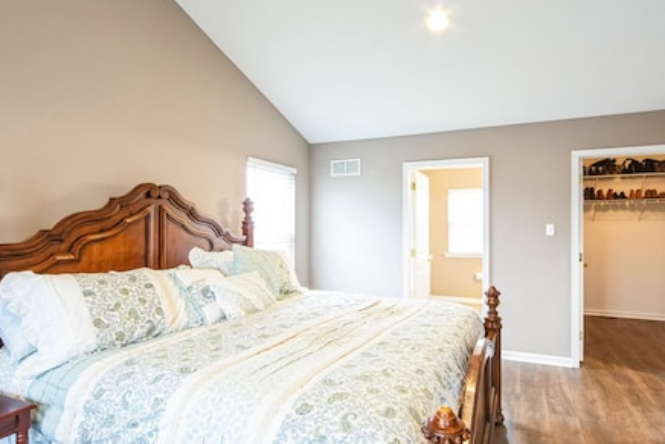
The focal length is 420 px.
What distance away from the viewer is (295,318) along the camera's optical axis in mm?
2396

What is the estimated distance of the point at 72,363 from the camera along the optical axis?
69.0 inches

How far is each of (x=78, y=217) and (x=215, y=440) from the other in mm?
1757

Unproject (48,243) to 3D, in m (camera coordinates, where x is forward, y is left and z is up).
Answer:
(2.31, 1.51, -0.11)

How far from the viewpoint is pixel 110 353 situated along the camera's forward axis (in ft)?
6.01

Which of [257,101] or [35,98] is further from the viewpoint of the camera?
[257,101]

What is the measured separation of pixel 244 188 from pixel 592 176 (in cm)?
500

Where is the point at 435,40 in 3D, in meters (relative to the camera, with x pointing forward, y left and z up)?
(3.17, -0.79, 1.38)

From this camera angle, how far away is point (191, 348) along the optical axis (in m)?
1.84

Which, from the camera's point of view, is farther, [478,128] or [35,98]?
[478,128]

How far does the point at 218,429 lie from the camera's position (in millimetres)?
1304

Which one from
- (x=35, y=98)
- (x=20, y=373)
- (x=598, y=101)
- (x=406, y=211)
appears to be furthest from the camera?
(x=406, y=211)

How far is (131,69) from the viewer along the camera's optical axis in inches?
114

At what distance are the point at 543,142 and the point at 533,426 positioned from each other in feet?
8.55

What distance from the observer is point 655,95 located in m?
3.48

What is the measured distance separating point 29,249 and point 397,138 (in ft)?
11.5

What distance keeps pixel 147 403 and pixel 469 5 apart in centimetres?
291

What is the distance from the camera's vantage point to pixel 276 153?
14.5 ft

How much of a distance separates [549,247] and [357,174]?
2153 mm

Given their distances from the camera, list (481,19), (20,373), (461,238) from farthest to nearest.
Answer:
(461,238)
(481,19)
(20,373)

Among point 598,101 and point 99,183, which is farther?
point 598,101

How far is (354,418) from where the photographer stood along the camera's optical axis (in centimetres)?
117

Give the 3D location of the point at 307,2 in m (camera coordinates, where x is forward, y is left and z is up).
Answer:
(2.98, 0.17, 1.55)
